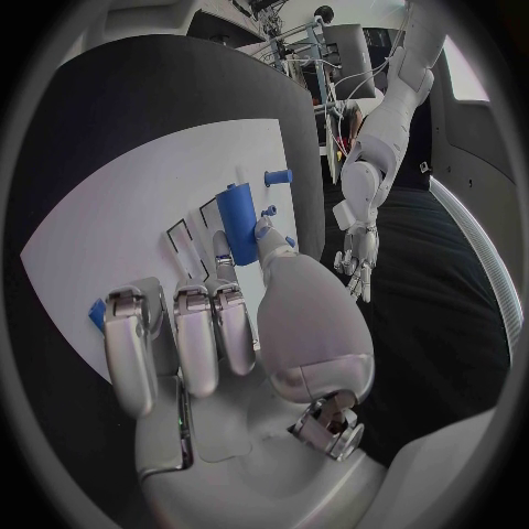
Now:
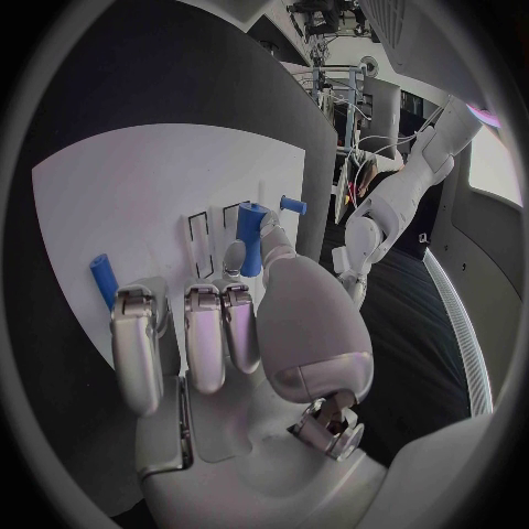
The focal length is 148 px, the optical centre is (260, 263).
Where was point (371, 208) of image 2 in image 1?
[363, 150]
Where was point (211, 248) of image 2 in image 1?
[200, 253]
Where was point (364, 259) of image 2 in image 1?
[368, 205]
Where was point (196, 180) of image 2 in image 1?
[167, 192]
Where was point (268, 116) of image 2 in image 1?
[227, 100]
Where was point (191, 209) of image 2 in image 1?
[170, 223]
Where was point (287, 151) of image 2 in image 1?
[258, 127]
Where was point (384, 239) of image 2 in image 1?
[383, 177]
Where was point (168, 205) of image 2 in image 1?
[146, 228]
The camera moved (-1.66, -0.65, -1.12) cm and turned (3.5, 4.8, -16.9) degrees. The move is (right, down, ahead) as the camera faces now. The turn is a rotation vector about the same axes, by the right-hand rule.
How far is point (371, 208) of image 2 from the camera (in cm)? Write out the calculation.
In image 1: (363, 150)
Lens distortion: too large to triangulate
Depth ≈ 28.6 cm
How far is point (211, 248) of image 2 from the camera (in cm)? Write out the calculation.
In image 1: (200, 253)
Lens distortion: small
Without the rotation = (200, 253) rotated by (-3.5, -4.8, 16.9) degrees = (190, 242)
Disparity in x = 190 − 211 = -21 px
Pixels from centre = 190 − 260 = -70 px
Depth = (focal length × move right − pixels from centre × move ahead) / disparity = (148 × (-1.66) − (-70) × (-1.12)) / (-21) = (-245.68 − 78.4) / (-21) = -324.08 / (-21) = 15.4 cm
